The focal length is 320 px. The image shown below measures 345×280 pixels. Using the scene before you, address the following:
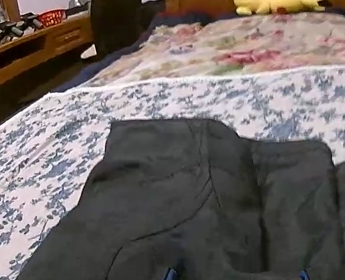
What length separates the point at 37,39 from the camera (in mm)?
1775

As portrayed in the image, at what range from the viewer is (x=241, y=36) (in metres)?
1.482

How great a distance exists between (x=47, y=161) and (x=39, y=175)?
5.3 centimetres

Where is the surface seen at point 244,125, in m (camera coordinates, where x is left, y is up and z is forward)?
(-0.124, 0.026, 0.575)

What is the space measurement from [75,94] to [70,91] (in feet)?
0.294

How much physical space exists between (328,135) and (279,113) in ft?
0.427

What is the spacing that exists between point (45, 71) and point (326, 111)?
169.3cm

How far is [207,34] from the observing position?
1628 millimetres

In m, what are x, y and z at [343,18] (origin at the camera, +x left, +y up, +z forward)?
(-0.833, 0.660, 1.497)

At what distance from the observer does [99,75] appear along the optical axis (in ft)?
4.134

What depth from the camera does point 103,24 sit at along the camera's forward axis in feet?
5.296

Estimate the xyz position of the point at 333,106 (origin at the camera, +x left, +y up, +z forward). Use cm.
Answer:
(-28.3, 6.7, 55.2)

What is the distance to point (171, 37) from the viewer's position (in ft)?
5.605

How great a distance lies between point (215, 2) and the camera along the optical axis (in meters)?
1.942

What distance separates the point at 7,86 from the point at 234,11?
133.4 cm

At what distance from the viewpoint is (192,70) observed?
1.005 metres

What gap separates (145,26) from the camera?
1.938 meters

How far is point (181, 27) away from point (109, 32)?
407 millimetres
